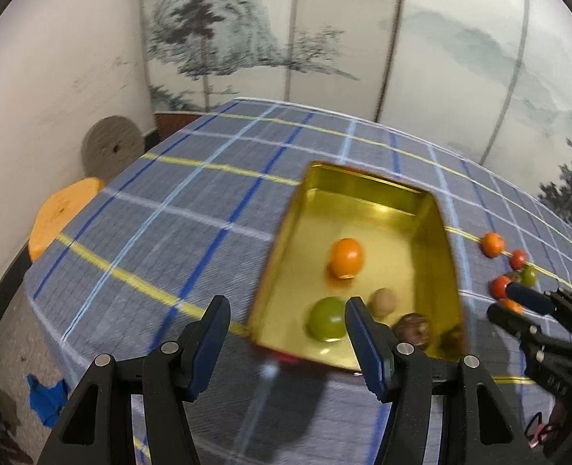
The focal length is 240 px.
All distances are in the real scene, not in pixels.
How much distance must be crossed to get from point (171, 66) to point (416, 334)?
1.628 meters

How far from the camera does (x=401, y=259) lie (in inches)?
10.07

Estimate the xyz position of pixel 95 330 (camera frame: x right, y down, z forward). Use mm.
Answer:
(-189, 96, 168)

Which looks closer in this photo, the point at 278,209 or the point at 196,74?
the point at 278,209

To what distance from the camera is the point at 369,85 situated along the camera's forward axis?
2.478 ft

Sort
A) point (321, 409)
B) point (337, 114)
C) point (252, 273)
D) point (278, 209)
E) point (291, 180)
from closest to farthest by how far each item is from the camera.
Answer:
1. point (321, 409)
2. point (252, 273)
3. point (278, 209)
4. point (291, 180)
5. point (337, 114)

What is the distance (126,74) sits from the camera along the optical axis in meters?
1.039

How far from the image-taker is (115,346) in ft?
0.534

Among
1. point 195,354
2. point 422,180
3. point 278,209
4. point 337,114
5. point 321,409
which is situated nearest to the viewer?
point 195,354

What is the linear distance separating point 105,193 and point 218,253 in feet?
0.799

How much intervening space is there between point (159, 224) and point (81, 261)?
0.393ft

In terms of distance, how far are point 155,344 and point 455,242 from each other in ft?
1.257

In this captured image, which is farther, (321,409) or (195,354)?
(321,409)

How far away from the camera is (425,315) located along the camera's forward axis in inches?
8.21

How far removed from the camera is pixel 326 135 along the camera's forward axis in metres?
0.458

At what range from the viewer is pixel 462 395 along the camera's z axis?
0.149 feet

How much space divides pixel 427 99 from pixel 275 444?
39.38 inches

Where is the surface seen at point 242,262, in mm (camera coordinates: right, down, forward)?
(-44, 31, 241)

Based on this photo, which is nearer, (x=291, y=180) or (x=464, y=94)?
(x=291, y=180)

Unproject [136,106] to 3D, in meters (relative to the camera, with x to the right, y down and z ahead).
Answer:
(-1.010, -0.858, 1.239)

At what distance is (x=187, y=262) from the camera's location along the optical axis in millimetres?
237

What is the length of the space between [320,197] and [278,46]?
100.4 centimetres

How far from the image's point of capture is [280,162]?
0.374 metres
